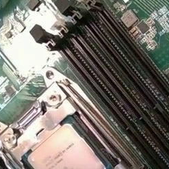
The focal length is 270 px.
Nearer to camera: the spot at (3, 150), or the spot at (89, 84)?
The spot at (89, 84) sits closer.
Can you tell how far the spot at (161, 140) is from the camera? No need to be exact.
The camera is 15 centimeters from the spot at (161, 140).
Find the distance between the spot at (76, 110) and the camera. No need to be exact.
I'd say 16 centimeters.
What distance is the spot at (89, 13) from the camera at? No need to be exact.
I'd estimate 15 centimeters.
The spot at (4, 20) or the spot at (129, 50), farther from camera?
The spot at (4, 20) is the more distant one.
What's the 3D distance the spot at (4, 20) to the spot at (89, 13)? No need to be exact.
That's roughly 6 centimeters.
